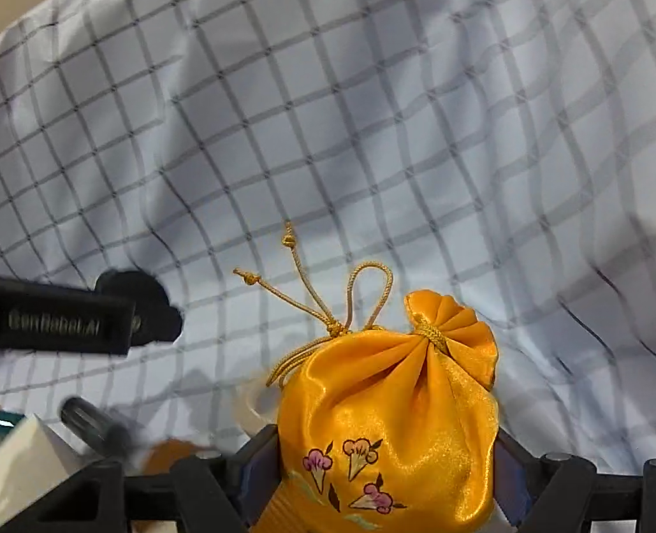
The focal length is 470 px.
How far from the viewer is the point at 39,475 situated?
0.225 metres

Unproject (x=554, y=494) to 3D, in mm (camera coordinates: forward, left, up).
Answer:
(69, -39, -39)

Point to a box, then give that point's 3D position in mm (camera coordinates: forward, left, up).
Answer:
(10, 471), at (232, 207, -120)

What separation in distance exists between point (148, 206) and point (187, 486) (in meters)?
0.309

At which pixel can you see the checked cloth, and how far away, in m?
(436,120), 0.293 m

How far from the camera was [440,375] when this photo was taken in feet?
0.407

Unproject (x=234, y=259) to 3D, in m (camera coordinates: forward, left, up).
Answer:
(0.372, 0.074, 0.006)

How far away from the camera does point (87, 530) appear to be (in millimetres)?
58

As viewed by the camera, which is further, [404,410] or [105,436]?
[105,436]

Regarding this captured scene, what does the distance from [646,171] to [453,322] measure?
0.092 metres

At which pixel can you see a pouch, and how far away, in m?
(385,446), 0.110 m

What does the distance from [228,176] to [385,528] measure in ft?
0.914

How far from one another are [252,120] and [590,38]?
216mm

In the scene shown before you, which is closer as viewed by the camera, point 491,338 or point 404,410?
point 404,410

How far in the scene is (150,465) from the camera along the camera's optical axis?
250mm

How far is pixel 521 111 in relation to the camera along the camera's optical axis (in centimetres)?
24.3

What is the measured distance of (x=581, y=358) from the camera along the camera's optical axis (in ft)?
0.706

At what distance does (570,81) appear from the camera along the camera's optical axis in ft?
0.651

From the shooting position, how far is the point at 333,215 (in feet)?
1.127

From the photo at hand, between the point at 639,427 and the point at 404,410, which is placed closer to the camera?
the point at 404,410
